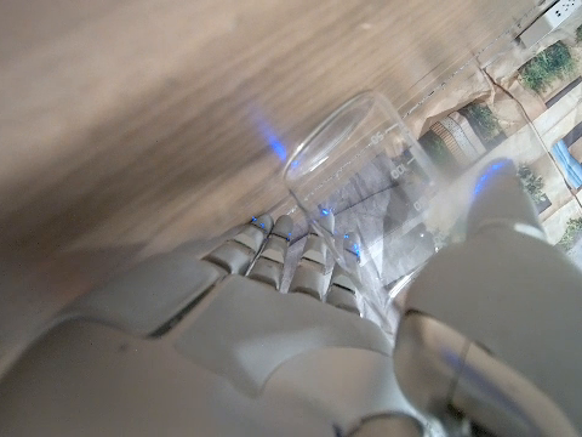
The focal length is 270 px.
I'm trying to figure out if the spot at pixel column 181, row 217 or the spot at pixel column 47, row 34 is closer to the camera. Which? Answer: The spot at pixel column 47, row 34
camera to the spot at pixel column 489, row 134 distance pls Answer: 63.6 cm
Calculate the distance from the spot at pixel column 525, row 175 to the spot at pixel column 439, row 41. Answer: 71.0 cm
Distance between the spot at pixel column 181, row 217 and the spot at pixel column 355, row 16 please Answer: 7.7 cm
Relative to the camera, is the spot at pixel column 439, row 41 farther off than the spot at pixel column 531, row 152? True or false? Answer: False
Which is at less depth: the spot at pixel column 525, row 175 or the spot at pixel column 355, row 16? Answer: The spot at pixel column 355, row 16
